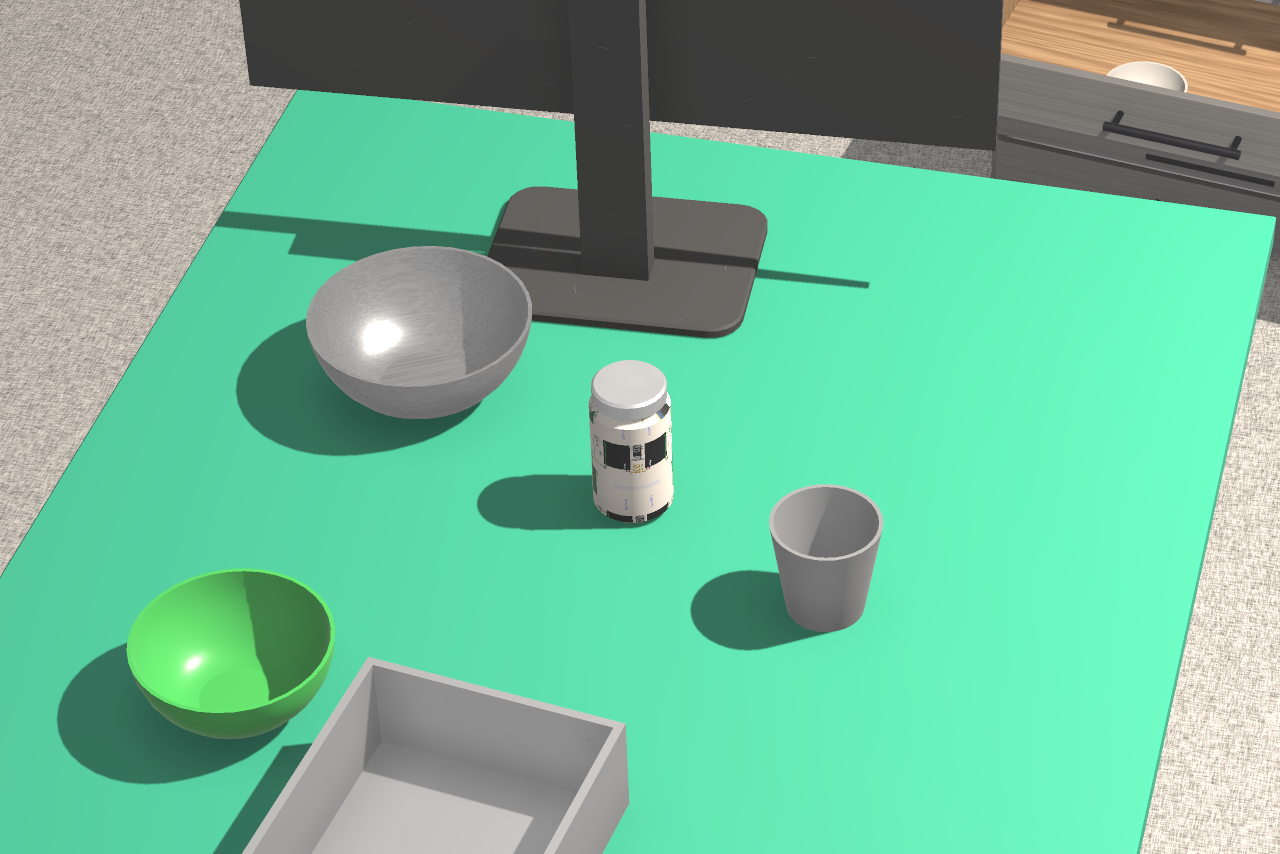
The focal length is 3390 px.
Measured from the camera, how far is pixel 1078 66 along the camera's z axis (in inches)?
155.35

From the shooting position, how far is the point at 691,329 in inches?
105.95

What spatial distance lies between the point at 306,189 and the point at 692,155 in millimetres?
329

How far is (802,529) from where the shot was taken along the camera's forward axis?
2446 mm

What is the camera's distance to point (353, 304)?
2675 millimetres

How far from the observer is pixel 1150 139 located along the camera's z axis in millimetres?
3768

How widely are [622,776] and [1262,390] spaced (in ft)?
5.932

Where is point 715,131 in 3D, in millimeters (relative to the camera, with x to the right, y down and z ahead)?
(97, -378, 4337)

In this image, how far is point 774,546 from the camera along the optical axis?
7.883ft

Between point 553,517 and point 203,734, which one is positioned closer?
point 203,734

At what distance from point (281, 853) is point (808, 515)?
46.9 centimetres

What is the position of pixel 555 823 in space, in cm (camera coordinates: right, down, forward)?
(-5.7, 26.9, 229.5)

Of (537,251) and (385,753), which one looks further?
(537,251)

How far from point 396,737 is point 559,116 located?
6.939 ft

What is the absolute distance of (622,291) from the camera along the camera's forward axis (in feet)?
8.951

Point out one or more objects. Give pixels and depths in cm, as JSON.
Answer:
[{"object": "cup", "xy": [825, 553], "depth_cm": 246.2}, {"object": "jar", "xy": [631, 441], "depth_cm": 247.0}]

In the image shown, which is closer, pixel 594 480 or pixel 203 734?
pixel 203 734

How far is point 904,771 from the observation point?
2327mm
